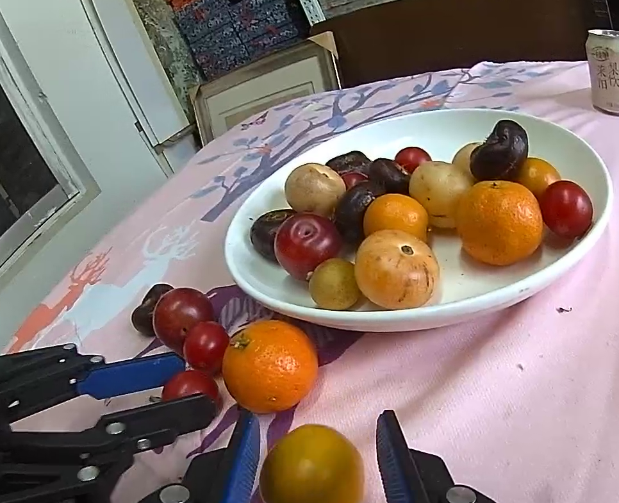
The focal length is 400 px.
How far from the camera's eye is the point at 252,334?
0.175 meters

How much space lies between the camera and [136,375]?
0.187 m

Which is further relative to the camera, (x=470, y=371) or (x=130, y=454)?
(x=470, y=371)

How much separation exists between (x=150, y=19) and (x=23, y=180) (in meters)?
0.827

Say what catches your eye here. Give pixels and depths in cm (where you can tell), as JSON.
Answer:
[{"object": "yellow-green orange", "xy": [312, 475], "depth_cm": 10.2}, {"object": "drink can", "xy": [614, 70]}, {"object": "plate", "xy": [486, 287]}]

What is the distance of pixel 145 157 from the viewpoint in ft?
4.721

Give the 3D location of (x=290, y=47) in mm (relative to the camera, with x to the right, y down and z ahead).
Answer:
(-68, -722, 1254)

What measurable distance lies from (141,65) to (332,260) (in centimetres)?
155.8

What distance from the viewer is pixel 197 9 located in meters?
1.391

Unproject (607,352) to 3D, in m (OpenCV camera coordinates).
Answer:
(0.129, 0.037, 0.131)

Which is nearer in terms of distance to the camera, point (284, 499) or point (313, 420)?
point (284, 499)

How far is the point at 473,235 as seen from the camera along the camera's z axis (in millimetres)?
183

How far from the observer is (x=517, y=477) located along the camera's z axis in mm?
109

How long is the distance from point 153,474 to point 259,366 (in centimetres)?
8.9

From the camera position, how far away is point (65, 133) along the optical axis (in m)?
1.173

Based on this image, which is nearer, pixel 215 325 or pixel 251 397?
pixel 251 397

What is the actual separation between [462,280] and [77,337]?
32.8 centimetres

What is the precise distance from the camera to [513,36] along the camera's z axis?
908 mm
